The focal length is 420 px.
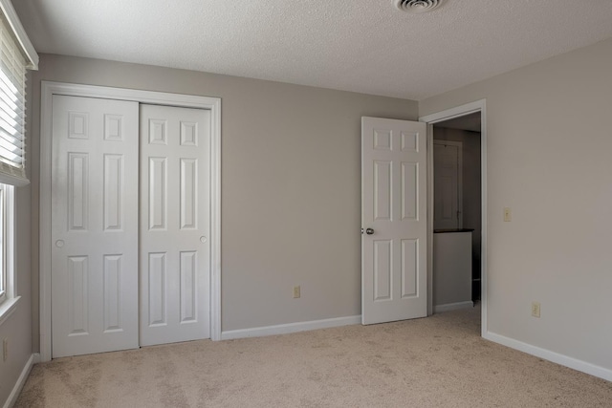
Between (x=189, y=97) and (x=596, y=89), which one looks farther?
(x=189, y=97)

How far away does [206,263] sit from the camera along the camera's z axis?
3.55m

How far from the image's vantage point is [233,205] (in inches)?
141

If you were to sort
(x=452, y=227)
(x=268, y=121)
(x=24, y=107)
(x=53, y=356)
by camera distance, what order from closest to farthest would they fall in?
(x=24, y=107), (x=53, y=356), (x=268, y=121), (x=452, y=227)

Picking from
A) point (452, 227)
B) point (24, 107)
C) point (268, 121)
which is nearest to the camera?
point (24, 107)

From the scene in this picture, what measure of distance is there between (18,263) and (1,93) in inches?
43.6

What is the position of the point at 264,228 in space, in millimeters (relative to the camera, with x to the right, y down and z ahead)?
(-366, 219, 3689)

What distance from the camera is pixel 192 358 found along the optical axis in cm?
310

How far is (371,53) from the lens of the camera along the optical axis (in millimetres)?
3055

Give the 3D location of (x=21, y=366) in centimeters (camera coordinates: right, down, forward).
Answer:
(-179, 102, 263)

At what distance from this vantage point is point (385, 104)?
425cm

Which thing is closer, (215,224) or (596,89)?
(596,89)

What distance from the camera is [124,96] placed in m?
3.24

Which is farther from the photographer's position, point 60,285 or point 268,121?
point 268,121

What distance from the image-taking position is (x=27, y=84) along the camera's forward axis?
9.53 ft

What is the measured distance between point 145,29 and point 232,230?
1.67 meters

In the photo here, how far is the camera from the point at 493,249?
3.56 metres

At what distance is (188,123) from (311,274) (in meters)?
1.72

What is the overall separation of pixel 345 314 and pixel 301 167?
1.47m

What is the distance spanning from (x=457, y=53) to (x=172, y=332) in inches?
122

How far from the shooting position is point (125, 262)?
3.27 meters

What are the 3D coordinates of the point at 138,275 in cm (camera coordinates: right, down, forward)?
(-133, 57, 332)

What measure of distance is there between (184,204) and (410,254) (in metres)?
2.24
